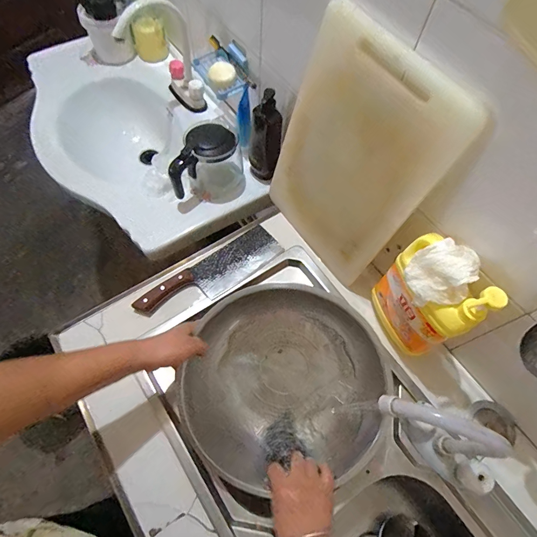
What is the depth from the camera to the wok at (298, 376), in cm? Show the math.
Opposite edges: (177, 384), (393, 384)
True size across the line of sight ≈ 36.3 cm
Apparent size = 393 - 177 = 216 px
Focal length ≈ 350 px
Distance = focal length × true size / apparent size = 350 × 36.3 / 216 = 58.8 cm
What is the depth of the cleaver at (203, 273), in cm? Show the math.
Opposite edges: (145, 316), (273, 238)
True size across the line of sight ≈ 30.2 cm
Apparent size = √((273 - 145)² + (316 - 238)²) = 150 px
Distance = focal length × true size / apparent size = 350 × 30.2 / 150 = 70.5 cm
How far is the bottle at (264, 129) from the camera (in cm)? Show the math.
Opposite edges: (271, 88), (261, 182)
True size across the line of sight ≈ 20.7 cm
Apparent size = √((271 - 261)² + (182 - 88)²) = 95 px
Distance = focal length × true size / apparent size = 350 × 20.7 / 95 = 76.3 cm
